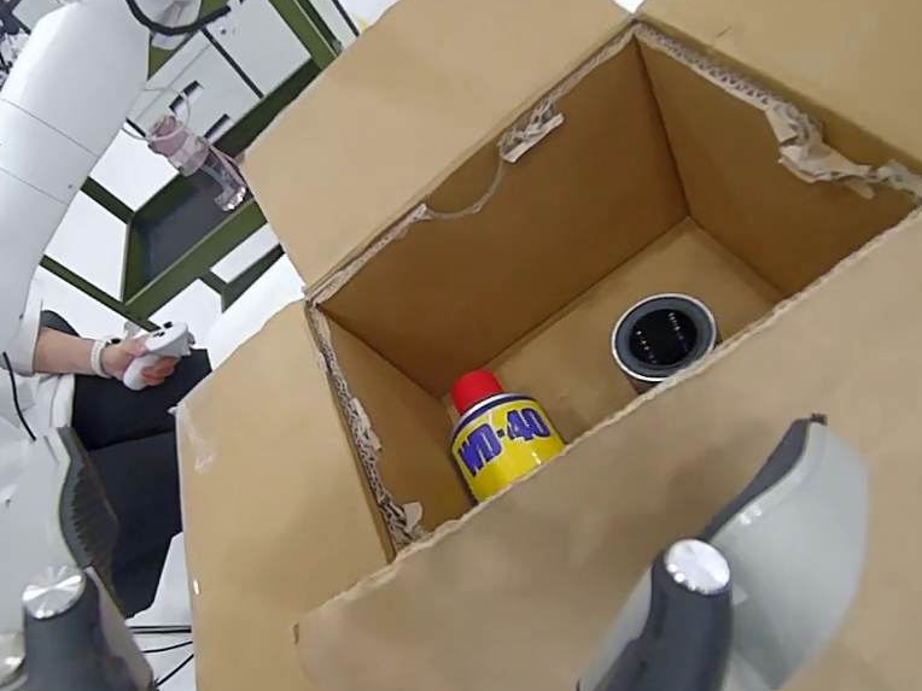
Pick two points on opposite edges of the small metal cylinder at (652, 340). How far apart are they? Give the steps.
Actual size ≈ 5.3 cm
Edge pixels: (615, 361), (709, 309)
Size in the image = √((709 - 615)² + (361 - 309)²) = 107 px
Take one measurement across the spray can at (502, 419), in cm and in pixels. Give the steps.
Actual size ≈ 5.9 cm
Edge pixels: (451, 453), (534, 399)
Size in the image = √((534 - 451)² + (453 - 399)²) = 99 px
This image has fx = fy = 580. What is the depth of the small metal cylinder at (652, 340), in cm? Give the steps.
Depth = focal length × actual size / size in the image = 580 × 5.3 / 107 = 28.7 cm
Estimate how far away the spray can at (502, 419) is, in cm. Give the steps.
Depth = focal length × actual size / size in the image = 580 × 5.9 / 99 = 34.6 cm
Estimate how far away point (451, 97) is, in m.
0.320
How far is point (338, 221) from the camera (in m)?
0.342
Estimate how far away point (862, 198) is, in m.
0.205
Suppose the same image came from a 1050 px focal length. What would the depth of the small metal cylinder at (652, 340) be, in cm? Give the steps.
Depth = focal length × actual size / size in the image = 1050 × 5.3 / 107 = 52.0 cm
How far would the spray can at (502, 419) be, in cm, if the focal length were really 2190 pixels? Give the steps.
Depth = focal length × actual size / size in the image = 2190 × 5.9 / 99 = 130.5 cm
